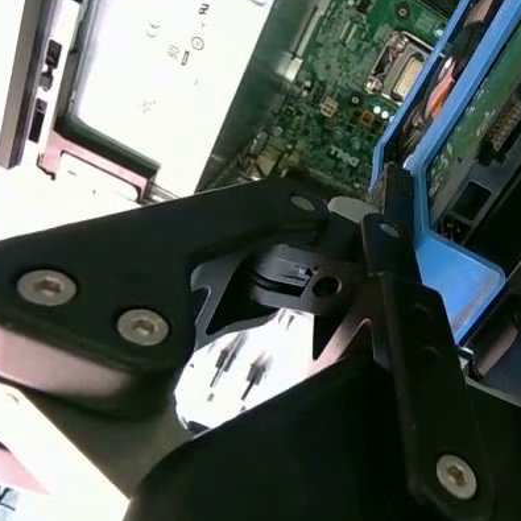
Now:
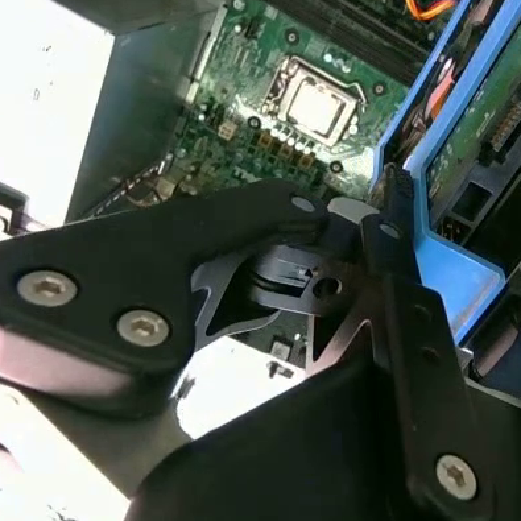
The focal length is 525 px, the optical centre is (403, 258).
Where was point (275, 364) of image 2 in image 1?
hidden
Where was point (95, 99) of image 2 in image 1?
[245, 63]
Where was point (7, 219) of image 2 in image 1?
[141, 188]
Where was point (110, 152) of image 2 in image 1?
[235, 123]
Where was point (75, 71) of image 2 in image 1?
[229, 34]
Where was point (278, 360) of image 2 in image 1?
hidden
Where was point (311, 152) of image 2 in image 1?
hidden
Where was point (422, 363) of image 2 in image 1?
on the gripper
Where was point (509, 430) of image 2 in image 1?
on the gripper
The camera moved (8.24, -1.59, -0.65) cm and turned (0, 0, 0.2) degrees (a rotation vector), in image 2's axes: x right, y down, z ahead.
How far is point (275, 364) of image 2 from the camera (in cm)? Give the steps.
In image 1: hidden, so can't triangulate
Estimated depth ≈ 34.4 cm
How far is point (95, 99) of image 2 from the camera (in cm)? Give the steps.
In image 1: (245, 63)
Lens distortion: small
Corrected for the turn = (245, 63) rotated by (0, 0, -0.2) degrees = (244, 64)
Parallax in x = 244 - 95 = 149 px
Pixels from centre = 244 - 403 = -159 px
Depth = (focal length * move right - pixels from centre * move ahead) / parallax = (525 * 8.24 - (-159) * (-0.65)) / 149 = (4326 - 103.35) / 149 = 4222.65 / 149 = 28.3 cm
